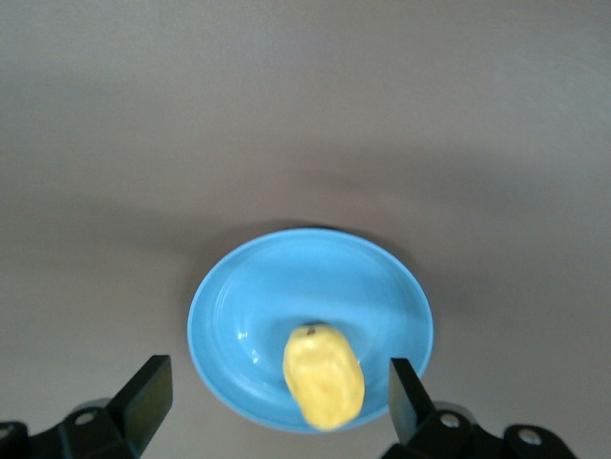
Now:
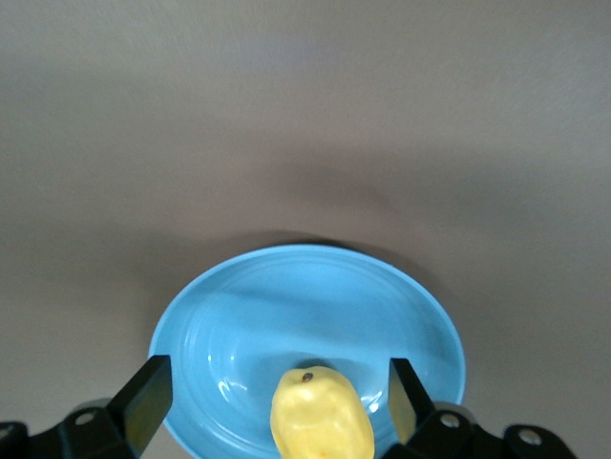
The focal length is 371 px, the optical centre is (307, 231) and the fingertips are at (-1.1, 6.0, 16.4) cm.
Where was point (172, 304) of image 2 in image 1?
[204, 280]
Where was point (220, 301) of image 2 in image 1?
[240, 276]
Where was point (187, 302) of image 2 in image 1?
[216, 277]
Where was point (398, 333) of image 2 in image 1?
[382, 299]
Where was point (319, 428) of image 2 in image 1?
[320, 369]
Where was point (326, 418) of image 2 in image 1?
[326, 361]
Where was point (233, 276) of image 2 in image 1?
[249, 256]
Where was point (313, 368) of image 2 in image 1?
[315, 325]
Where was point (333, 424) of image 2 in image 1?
[331, 365]
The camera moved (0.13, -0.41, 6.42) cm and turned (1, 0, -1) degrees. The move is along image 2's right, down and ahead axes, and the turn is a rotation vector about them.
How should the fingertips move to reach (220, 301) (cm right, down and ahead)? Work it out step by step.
In image 1: (240, 276)
Lens distortion: small
Corrected for the turn = (240, 276) rotated by (-1, 0, 1) degrees = (239, 281)
Disparity in y = 281 - 301 = -20 px
Pixels from centre = 281 - 231 = 50 px
Depth = (focal length * move down - pixels from centre * move ahead) / disparity = (371 * (-0.41) - 50 * 6.42) / (-20) = (-152.11 - 321) / (-20) = -473.11 / (-20) = 23.7 cm
Right of the camera = (x - centre x) * depth / focal length = (220 - 307) * 23.7 / 371 = -5.6 cm
Down from the camera = (y - centre y) * depth / focal length = (301 - 231) * 23.7 / 371 = 4.5 cm
From the fingertips = (right, down, depth) - fingertips = (-5.6, 4.5, 23.7) - (-1.1, 6.0, 16.4) = (-4.5, -1.5, 7.3) cm
Between the fingers? no
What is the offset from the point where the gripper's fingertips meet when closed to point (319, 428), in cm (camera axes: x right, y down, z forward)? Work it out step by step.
In image 1: (320, 369)
Lens distortion: small
Corrected for the turn = (320, 369) rotated by (-1, 0, 1) degrees = (318, 377)
Disparity in y = 377 - 428 = -51 px
Pixels from centre = 377 - 231 = 146 px
Depth = (focal length * move down - pixels from centre * move ahead) / disparity = (371 * (-0.41) - 146 * 6.42) / (-51) = (-152.11 - 937.32) / (-51) = -1089.43 / (-51) = 21.4 cm
Right of the camera = (x - centre x) * depth / focal length = (319 - 307) * 21.4 / 371 = 0.7 cm
Down from the camera = (y - centre y) * depth / focal length = (428 - 231) * 21.4 / 371 = 11.4 cm
From the fingertips = (right, down, depth) - fingertips = (0.7, 11.4, 21.4) - (-1.1, 6.0, 16.4) = (1.8, 5.4, 5.0) cm
Between the fingers? no
